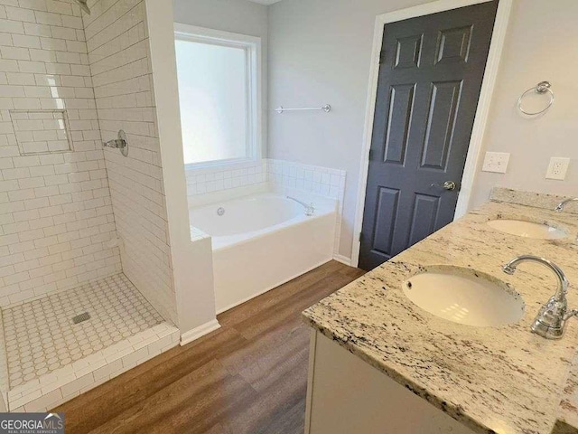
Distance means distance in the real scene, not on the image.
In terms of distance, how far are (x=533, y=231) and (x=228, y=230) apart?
252cm

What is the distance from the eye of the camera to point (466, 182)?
2.07 metres

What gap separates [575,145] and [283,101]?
2378 millimetres

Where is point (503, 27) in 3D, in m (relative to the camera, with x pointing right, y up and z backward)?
(1.26, 1.11, -1.76)

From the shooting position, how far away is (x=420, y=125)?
7.32 feet

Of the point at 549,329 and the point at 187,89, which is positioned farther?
the point at 187,89

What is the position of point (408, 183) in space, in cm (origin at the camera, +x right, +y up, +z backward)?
(95, 27, -239)

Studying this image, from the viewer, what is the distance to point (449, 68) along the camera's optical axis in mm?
2014

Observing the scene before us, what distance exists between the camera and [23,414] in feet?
4.58

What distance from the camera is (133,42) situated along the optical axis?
4.93 ft

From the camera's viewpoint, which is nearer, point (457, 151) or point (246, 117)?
point (457, 151)

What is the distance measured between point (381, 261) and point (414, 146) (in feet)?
3.42

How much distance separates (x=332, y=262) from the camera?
3.04 metres

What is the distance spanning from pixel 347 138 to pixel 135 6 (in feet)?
5.99

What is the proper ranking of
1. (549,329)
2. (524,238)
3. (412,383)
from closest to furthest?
(412,383) < (549,329) < (524,238)

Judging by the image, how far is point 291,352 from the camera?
1.87 meters

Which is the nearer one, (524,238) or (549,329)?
(549,329)

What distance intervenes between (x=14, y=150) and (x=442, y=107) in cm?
292

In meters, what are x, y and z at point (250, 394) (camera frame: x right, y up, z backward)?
(-0.20, -0.94, -1.59)

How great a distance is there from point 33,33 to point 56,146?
28.2 inches

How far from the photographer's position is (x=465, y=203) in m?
2.10

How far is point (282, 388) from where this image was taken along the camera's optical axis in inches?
63.7

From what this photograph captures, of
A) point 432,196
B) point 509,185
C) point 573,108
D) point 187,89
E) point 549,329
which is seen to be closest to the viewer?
point 549,329
